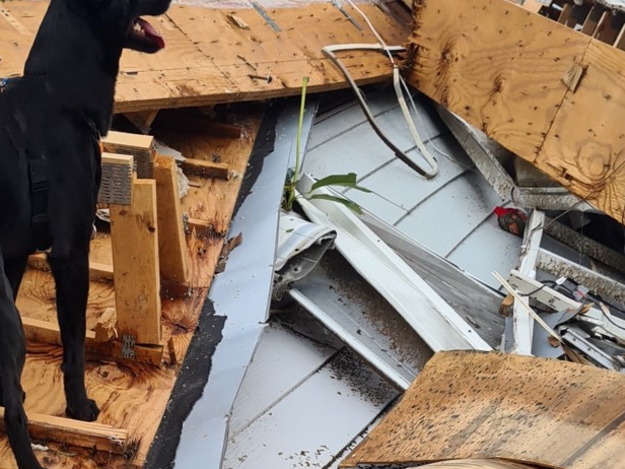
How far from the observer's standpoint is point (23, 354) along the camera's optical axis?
6.95 ft

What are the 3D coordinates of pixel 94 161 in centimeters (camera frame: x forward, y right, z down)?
(248, -74, -25)

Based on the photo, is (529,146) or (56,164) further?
(529,146)

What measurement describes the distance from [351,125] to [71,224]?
3.54 metres

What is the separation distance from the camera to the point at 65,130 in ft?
7.97

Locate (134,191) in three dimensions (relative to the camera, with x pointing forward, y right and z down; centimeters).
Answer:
(266, -65, -16)

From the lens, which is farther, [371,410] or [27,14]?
[27,14]

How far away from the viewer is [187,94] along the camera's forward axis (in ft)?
13.5

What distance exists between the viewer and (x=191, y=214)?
3.89 m

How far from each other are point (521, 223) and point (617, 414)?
3.16 metres

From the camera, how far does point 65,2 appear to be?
253cm

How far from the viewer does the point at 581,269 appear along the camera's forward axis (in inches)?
191

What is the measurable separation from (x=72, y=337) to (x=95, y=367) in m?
0.38

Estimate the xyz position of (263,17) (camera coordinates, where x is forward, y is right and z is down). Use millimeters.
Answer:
(5322, -355, -1565)

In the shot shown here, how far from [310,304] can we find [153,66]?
65.8 inches

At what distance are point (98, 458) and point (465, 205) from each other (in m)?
3.69

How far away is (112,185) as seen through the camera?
8.51ft

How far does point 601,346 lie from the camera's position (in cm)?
400

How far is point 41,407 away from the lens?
2.59 metres

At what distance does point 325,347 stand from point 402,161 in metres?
2.50

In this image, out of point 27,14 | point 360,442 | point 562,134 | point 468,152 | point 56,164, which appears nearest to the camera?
point 56,164

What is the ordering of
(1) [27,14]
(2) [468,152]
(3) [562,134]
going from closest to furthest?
(1) [27,14] → (3) [562,134] → (2) [468,152]
